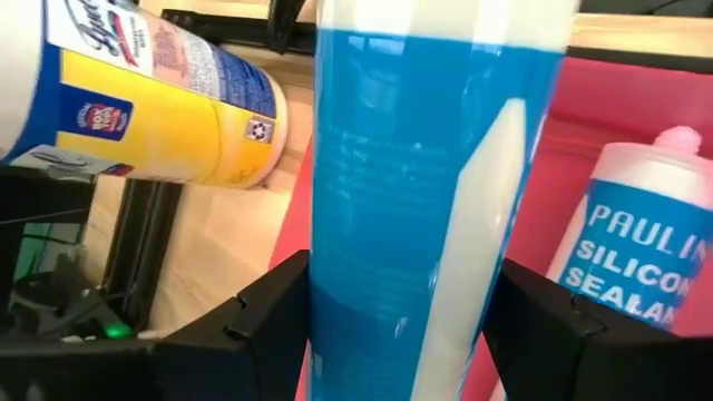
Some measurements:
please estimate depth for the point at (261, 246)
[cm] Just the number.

30.6

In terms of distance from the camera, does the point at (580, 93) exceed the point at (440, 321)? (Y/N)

Y

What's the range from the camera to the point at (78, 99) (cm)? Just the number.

17.5

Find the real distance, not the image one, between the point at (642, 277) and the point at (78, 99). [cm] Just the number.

25.6

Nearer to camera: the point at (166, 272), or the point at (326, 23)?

point at (326, 23)

